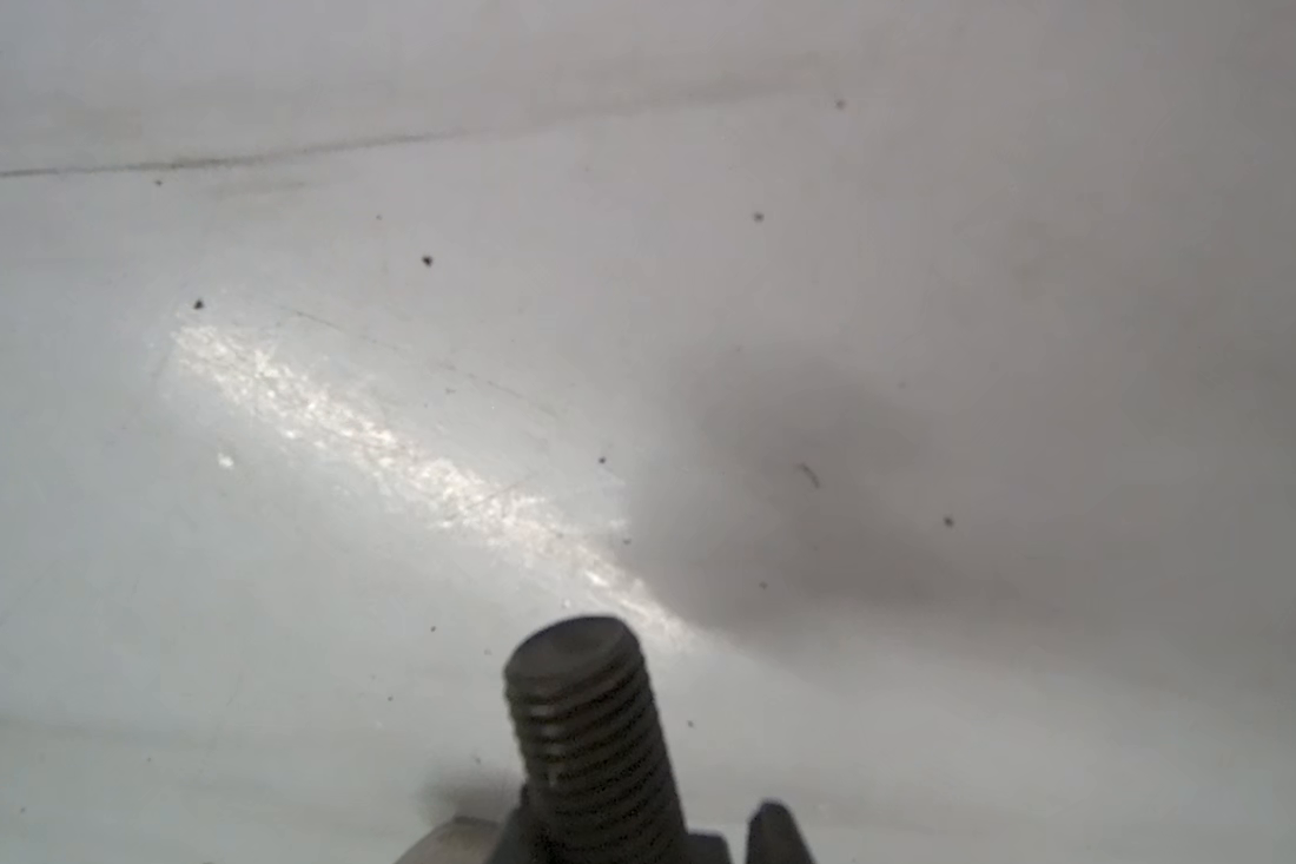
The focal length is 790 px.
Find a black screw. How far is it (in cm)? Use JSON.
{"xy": [579, 690], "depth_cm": 7.8}
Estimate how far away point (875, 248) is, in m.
0.10
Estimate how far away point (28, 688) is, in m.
0.15
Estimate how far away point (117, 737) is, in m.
0.15
